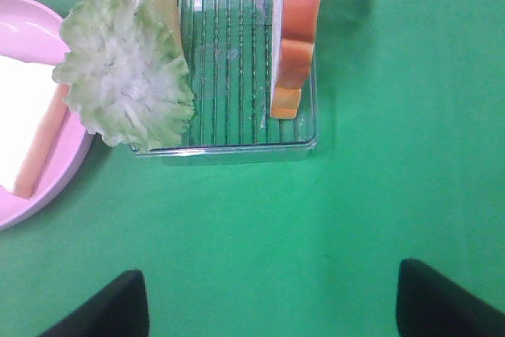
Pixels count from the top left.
Operator: Would a 0.2 meters advance of the TCP along its approach vector fall short of the round pink plate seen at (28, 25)? Return a boolean.
Robot: True
Operator: From the fingertips, how would one move along the gripper's axes to arrive at the bread slice seen at (32, 108) (m)?
Robot: 0.182 left, 0.009 up, 0.242 forward
Operator: Figure out whether the round pink plate lies left or right of the hand.
Robot: left
